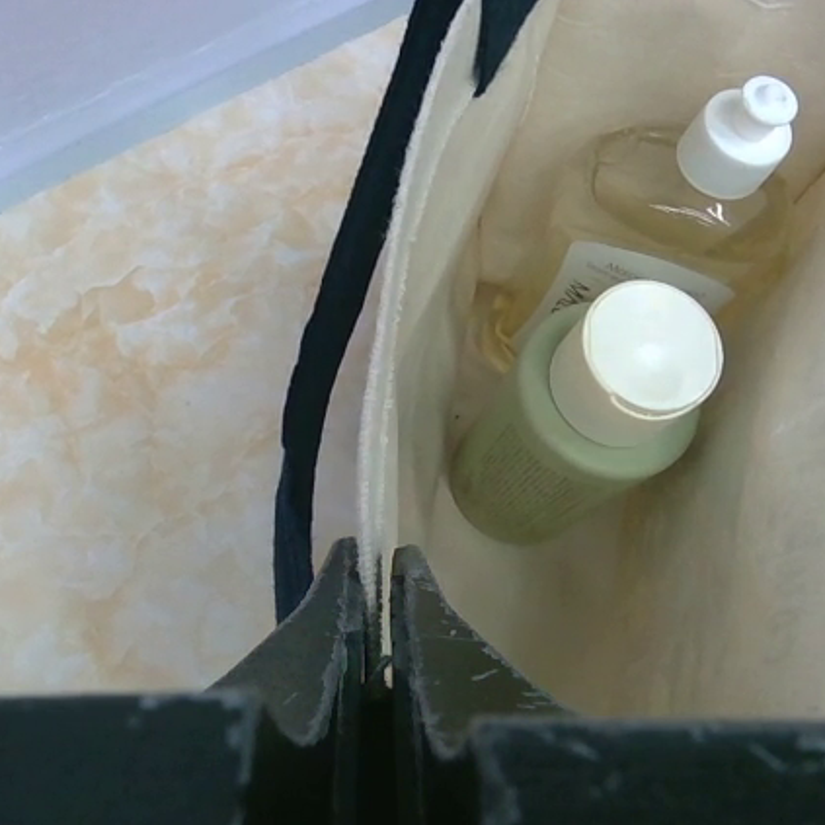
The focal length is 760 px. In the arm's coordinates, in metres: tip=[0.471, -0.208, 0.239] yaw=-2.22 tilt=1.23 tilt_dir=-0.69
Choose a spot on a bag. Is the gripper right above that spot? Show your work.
Bag: pixel (800, 572)
Going straight down, the gripper lands at: (347, 671)
Error right in the image ≈ 0.125 m
Error up in the image ≈ 0.014 m
Image right, in the arm's axes = (cos(yaw), sin(yaw)) = (cos(-2.22), sin(-2.22)) = (-0.605, -0.797)
Image up, in the arm's axes = (-sin(yaw), cos(yaw)) = (0.797, -0.605)
Move = error right * image right + error up * image up = 0.125 * (-0.605, -0.797) + 0.014 * (0.797, -0.605) = (-0.064, -0.108) m
New position = tip + move = (0.471, -0.208) + (-0.064, -0.108) = (0.407, -0.316) m
Distance to move = sqrt((-0.064)^2 + (-0.108)^2) = 0.126 m
Lined up (within 0.02 m)? 0.126 >= 0.02, so no
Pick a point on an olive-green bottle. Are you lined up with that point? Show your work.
Olive-green bottle: pixel (591, 416)
Going straight down, the gripper lands at: (347, 671)
Error right in the image ≈ 0.073 m
Error up in the image ≈ 0.068 m
Image right, in the arm's axes = (cos(yaw), sin(yaw)) = (cos(-2.22), sin(-2.22)) = (-0.605, -0.797)
Image up, in the arm's axes = (-sin(yaw), cos(yaw)) = (0.797, -0.605)
Move = error right * image right + error up * image up = 0.073 * (-0.605, -0.797) + 0.068 * (0.797, -0.605) = (0.010, -0.099) m
New position = tip + move = (0.471, -0.208) + (0.010, -0.099) = (0.481, -0.307) m
Distance to move = sqrt(0.010^2 + (-0.099)^2) = 0.100 m
Lined up (within 0.02 m)? 0.100 >= 0.02, so no
